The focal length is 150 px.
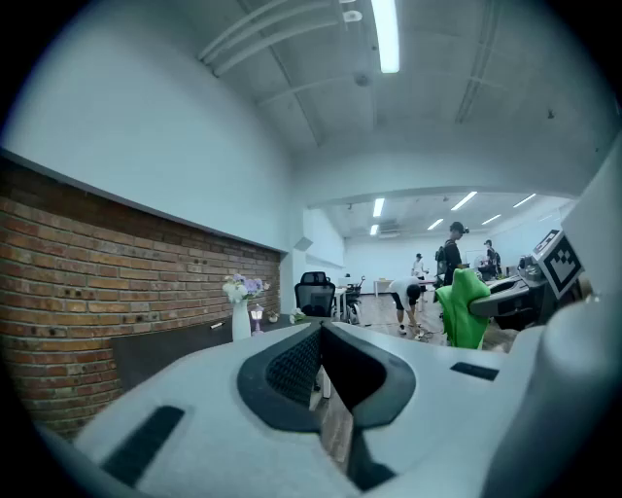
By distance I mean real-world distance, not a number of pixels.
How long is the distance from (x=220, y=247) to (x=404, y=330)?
10.290 ft

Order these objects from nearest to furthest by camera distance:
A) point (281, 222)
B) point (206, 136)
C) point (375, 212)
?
point (206, 136) → point (281, 222) → point (375, 212)

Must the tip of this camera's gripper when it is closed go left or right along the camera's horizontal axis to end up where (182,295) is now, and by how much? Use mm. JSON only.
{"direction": "left", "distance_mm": 872}

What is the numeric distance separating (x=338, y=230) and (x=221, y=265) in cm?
460.6

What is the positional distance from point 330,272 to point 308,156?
10.824 ft

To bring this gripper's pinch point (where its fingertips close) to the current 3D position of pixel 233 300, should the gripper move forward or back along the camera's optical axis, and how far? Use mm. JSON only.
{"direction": "forward", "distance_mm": 511}

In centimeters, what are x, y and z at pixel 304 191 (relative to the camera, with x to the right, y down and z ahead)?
(-16.0, -87.4, 209.0)

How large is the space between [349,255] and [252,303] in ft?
15.641

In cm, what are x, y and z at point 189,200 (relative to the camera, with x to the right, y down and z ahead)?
(-78.7, -30.6, 72.6)

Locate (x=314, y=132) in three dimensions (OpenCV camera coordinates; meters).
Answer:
(-0.017, -1.783, 1.891)

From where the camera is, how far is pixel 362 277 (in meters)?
5.359

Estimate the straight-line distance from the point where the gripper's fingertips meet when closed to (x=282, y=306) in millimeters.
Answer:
1912

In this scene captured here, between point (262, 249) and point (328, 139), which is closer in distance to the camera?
point (262, 249)

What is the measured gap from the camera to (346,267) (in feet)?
18.578

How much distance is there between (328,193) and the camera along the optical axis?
6.443 ft

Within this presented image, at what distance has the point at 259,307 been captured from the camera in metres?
0.780

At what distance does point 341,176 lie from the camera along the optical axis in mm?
1952

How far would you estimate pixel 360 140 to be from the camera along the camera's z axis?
76.83 inches

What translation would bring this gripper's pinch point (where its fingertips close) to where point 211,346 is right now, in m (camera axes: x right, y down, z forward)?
(-0.514, 0.418, 0.441)

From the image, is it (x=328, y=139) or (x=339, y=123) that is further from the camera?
(x=328, y=139)

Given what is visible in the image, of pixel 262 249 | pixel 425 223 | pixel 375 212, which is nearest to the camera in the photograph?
pixel 262 249

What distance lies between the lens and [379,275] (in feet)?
17.296

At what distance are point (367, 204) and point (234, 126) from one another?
3.602 metres

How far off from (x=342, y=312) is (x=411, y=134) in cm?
368.3

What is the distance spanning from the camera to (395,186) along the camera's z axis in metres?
1.693

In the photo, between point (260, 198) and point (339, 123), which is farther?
point (339, 123)

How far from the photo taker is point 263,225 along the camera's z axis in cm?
148.0
